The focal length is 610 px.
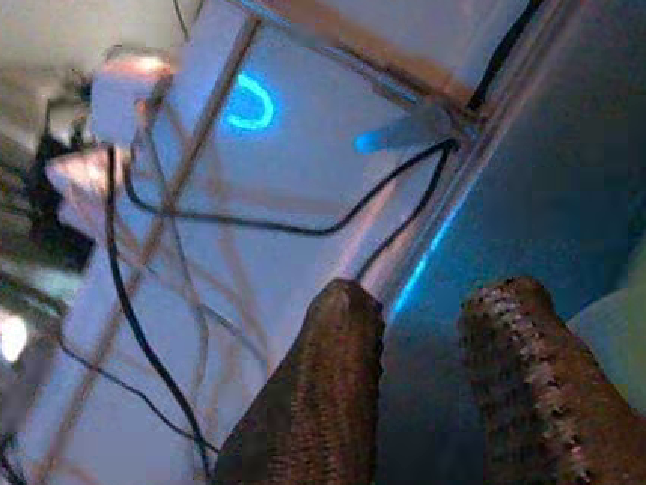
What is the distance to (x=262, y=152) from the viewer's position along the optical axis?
517 mm

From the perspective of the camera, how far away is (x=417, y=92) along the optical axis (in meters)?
0.458

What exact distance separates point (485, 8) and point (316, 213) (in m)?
0.221

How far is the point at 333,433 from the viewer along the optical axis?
67mm

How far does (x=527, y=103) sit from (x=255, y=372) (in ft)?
1.177

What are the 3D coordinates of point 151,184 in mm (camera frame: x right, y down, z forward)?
(-141, -48, 523)

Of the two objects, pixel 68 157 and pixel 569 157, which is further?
pixel 68 157

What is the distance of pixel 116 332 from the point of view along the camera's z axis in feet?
1.897

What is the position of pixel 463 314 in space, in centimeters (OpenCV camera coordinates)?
(2.2, 1.1, 9.2)

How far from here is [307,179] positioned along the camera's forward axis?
0.523 metres

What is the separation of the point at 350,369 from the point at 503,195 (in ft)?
1.227

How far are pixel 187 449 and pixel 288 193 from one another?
0.938ft

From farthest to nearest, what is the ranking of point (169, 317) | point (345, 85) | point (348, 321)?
1. point (169, 317)
2. point (345, 85)
3. point (348, 321)

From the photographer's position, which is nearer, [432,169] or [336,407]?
[336,407]

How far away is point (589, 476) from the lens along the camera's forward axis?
0.057 metres

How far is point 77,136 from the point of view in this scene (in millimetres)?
604

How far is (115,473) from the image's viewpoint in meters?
0.634

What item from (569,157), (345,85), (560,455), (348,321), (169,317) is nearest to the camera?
(560,455)

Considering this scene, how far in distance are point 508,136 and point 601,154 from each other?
0.066 m

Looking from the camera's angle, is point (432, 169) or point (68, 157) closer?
point (432, 169)

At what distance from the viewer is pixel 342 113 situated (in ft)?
1.643

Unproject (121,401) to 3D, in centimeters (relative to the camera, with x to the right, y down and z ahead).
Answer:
(-19.3, 15.4, 60.3)

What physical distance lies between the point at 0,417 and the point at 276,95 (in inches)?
15.32
